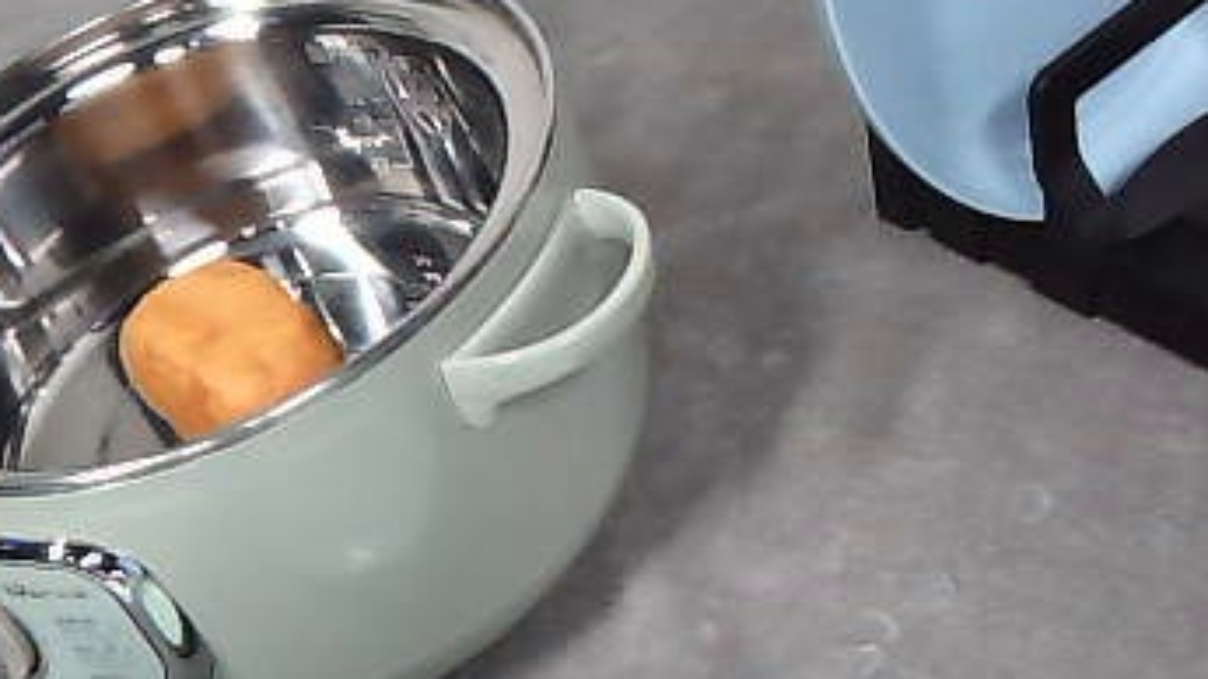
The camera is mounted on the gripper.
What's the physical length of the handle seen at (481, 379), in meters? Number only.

0.072

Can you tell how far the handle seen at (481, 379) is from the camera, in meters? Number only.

0.403

